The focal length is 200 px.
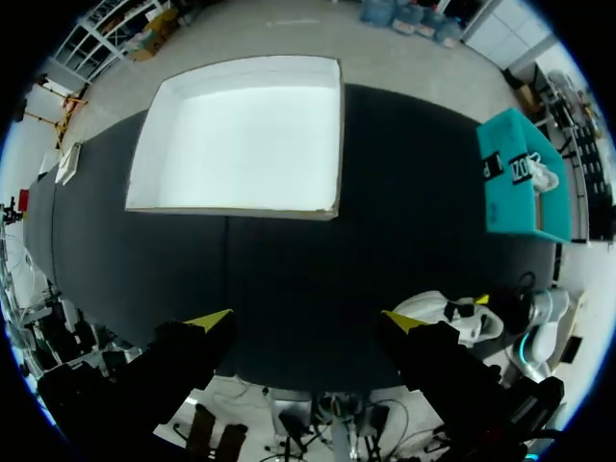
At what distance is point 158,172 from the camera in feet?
1.117

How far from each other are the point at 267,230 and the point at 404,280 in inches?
11.06

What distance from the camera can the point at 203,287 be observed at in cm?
36.5

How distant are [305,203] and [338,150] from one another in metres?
0.120

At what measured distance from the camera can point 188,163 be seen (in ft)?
1.166

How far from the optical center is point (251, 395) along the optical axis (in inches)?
44.86

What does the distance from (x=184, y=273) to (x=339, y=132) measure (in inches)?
15.45

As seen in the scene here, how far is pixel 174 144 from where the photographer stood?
35.5 centimetres

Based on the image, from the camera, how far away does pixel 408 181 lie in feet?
1.169

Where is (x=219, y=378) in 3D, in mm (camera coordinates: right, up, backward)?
(-667, -1074, -1147)

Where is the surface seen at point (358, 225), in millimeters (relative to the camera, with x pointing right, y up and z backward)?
(90, 19, -359)

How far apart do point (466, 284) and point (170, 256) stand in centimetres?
66.9

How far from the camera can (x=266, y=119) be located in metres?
0.354

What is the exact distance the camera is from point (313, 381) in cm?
37.1

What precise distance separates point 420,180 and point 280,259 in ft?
1.036

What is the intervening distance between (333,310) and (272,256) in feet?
0.499

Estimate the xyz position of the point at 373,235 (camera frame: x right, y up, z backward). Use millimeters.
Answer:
(120, 1, -360)

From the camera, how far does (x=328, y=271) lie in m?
0.362
